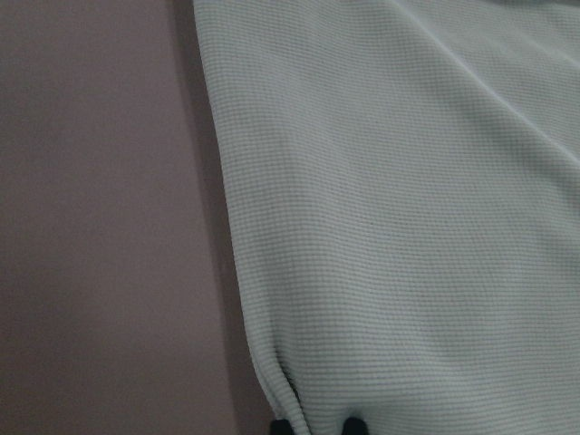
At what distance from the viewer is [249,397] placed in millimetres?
161

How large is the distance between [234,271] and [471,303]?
0.346 ft

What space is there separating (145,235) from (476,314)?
0.145 m

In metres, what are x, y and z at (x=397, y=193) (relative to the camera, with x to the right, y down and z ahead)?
(0.049, -0.012, 0.193)

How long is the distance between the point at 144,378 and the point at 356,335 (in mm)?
80

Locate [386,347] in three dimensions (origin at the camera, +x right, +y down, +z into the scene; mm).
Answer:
(37, 49, 161)

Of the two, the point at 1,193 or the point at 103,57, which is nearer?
the point at 1,193

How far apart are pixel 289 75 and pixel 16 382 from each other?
0.531 feet

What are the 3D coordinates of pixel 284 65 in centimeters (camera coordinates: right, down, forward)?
(-0.3, -7.1, 19.3)

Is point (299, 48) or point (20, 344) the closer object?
point (20, 344)

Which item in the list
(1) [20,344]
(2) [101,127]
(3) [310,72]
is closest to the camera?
(1) [20,344]

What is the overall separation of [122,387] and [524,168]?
207 millimetres

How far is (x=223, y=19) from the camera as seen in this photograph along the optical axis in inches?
7.52

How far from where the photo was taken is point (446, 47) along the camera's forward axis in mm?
217

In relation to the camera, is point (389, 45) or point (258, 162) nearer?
point (258, 162)

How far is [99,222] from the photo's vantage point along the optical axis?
164mm

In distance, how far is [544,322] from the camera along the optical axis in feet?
0.640

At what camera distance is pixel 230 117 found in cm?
17.8

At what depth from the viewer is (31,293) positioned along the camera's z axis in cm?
15.3

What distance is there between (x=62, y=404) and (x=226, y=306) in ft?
0.214

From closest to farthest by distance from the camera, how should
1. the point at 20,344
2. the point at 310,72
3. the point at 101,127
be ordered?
the point at 20,344
the point at 101,127
the point at 310,72

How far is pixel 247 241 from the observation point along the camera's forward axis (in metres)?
0.168

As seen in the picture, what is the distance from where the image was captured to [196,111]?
182 millimetres
